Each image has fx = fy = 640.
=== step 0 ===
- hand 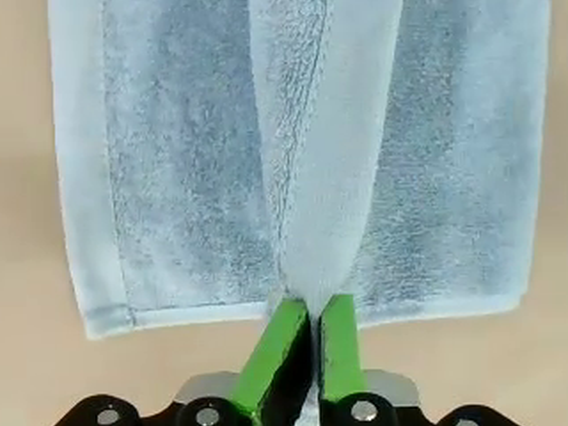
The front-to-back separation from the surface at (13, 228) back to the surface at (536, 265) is 0.045 meters.
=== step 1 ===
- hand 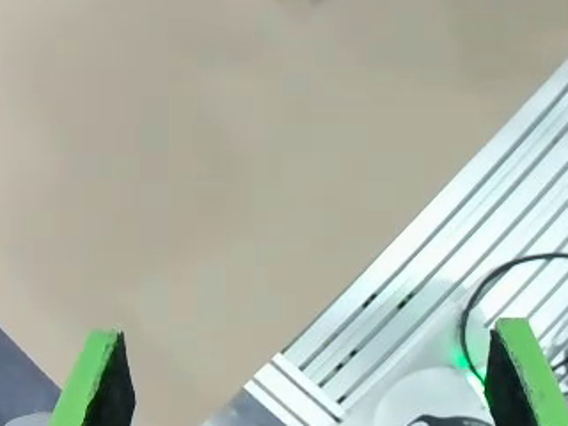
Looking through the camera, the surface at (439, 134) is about 0.545 meters away.
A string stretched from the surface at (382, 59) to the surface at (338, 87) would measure 0.046 meters.
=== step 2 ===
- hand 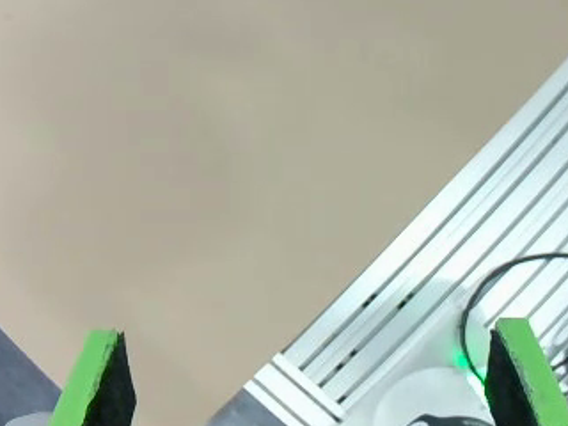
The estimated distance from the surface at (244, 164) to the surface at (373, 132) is 0.116 meters.
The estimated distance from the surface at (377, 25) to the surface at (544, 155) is 0.270 meters.
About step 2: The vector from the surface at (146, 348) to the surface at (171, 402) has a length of 0.057 meters.
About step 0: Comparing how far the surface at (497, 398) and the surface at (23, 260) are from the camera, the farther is the surface at (497, 398).
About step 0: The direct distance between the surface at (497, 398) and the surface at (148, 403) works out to 0.159 meters.
